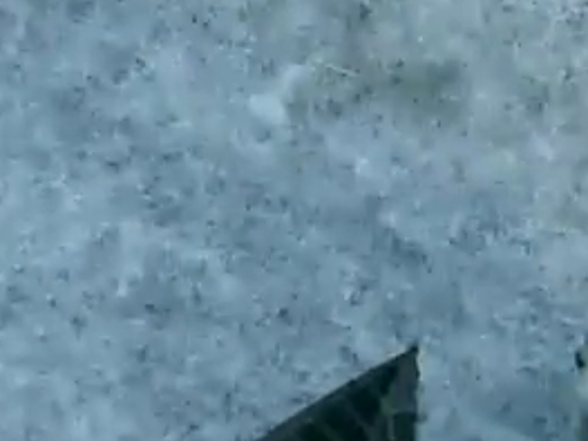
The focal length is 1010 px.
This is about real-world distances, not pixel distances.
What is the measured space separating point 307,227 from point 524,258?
0.029 metres

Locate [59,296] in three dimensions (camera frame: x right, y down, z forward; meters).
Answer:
(-0.031, 0.010, 0.144)

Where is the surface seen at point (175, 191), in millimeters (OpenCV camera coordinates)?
(-16, -4, 140)

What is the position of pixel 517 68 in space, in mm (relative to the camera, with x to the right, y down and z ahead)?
(29, -20, 128)

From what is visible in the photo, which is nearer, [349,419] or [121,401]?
[349,419]

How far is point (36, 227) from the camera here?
14.5 cm

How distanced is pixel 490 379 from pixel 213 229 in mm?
42

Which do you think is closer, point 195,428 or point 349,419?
point 349,419

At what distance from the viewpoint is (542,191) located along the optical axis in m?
0.127

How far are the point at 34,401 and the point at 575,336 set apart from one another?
0.074 m

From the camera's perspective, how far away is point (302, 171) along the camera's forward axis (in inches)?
5.32

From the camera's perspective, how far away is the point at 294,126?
0.135 m

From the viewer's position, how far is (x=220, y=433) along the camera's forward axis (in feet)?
0.450

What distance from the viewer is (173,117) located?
140 mm

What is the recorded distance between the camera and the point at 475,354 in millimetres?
128

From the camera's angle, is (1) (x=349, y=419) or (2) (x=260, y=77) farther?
(2) (x=260, y=77)

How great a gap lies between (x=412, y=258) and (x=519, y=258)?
0.014 meters

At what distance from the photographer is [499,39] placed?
12.9cm

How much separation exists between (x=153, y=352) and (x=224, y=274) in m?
0.014

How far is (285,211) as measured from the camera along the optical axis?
0.445 feet
